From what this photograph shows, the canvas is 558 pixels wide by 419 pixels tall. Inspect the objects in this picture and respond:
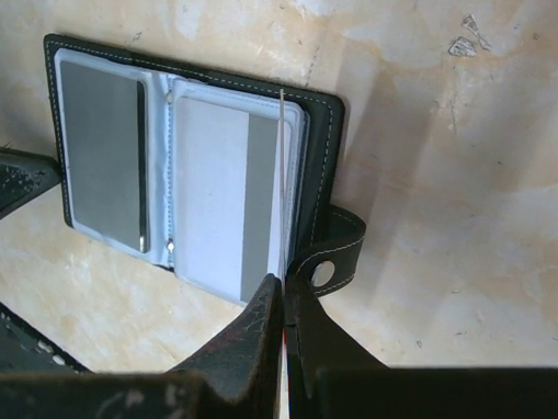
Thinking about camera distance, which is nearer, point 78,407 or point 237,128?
point 78,407

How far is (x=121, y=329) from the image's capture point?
0.960 feet

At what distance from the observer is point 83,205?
25.3cm

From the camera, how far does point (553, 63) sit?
13.1 centimetres

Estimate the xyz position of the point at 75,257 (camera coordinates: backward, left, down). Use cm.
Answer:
(-29.2, 12.3, 2.9)

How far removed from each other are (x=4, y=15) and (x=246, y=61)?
0.153 meters

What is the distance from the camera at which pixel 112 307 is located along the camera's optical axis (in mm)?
289

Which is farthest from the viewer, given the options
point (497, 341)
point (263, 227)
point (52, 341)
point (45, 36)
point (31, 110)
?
point (52, 341)

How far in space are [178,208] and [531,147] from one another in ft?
0.477

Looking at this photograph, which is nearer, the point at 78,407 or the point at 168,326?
the point at 78,407

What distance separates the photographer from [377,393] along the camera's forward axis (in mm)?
32

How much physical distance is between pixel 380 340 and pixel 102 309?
7.18 inches

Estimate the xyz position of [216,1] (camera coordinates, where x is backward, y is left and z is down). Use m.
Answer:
(-0.183, 0.024, -0.079)

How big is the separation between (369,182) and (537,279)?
0.213 feet

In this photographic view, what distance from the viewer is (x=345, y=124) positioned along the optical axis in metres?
0.170

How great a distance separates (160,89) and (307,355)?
0.149 metres

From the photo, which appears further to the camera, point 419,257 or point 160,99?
point 160,99

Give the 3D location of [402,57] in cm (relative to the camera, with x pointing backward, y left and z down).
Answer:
(-15.2, -4.0, -4.9)

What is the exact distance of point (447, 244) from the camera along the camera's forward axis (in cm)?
16.5

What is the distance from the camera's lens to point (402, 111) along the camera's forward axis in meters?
0.158

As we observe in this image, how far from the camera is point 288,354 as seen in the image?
0.088 m

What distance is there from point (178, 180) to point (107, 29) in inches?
2.99

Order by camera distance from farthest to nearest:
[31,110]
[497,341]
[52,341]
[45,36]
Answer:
[52,341] > [31,110] > [45,36] > [497,341]
